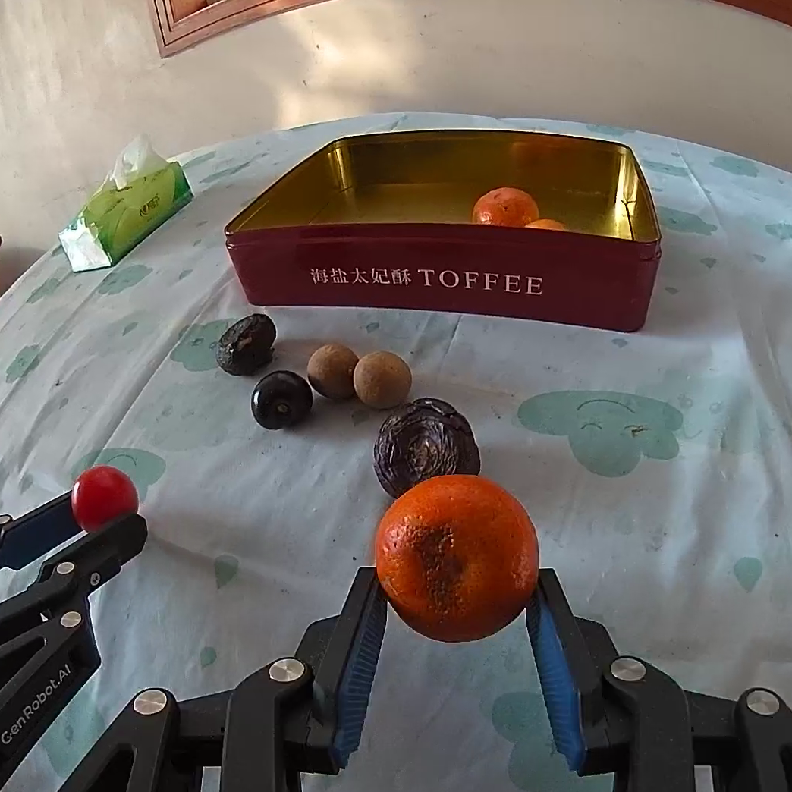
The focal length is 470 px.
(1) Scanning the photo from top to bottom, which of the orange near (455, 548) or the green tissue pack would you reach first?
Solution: The green tissue pack
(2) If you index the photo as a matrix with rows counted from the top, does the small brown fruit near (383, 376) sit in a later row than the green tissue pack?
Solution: Yes
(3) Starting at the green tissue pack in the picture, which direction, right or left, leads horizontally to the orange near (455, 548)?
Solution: Right
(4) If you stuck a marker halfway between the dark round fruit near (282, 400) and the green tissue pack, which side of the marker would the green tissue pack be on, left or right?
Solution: Left
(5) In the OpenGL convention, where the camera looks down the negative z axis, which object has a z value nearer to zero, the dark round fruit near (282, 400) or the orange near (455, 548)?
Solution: The orange
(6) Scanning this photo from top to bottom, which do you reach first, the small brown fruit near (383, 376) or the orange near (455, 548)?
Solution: The small brown fruit
